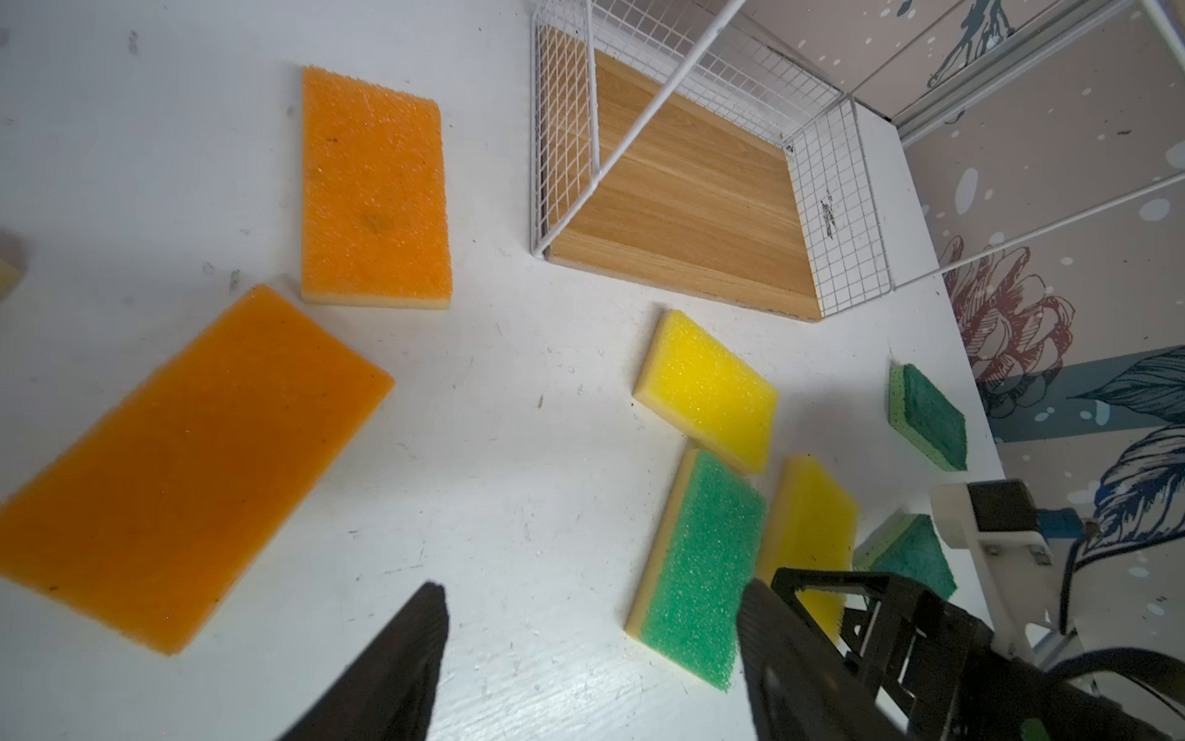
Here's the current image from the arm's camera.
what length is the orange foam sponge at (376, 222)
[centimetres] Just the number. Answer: 11.8
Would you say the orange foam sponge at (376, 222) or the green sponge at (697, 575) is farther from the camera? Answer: green sponge
